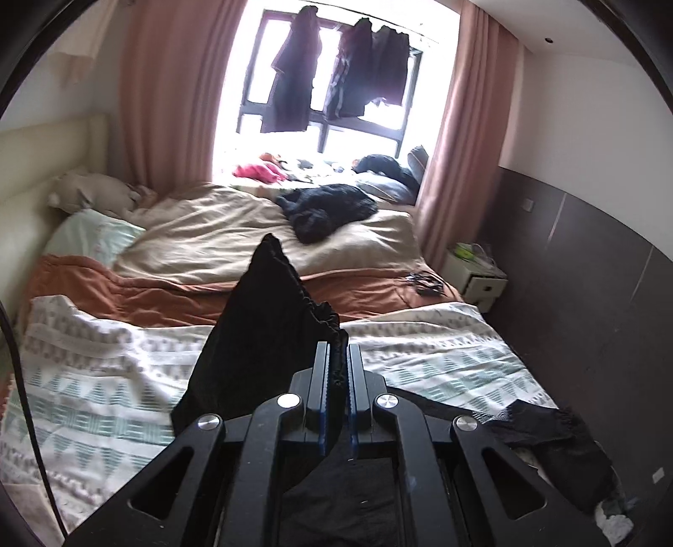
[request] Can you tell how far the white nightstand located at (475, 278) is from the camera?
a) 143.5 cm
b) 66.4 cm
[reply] a
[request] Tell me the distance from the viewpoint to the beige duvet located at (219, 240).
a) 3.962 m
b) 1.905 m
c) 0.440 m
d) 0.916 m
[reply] d
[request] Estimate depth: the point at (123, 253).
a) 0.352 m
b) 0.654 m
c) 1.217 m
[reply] b
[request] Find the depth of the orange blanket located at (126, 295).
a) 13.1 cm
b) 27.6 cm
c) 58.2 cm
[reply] c
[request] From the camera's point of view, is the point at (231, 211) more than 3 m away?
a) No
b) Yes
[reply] a
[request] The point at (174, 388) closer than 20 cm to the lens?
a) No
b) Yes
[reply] a
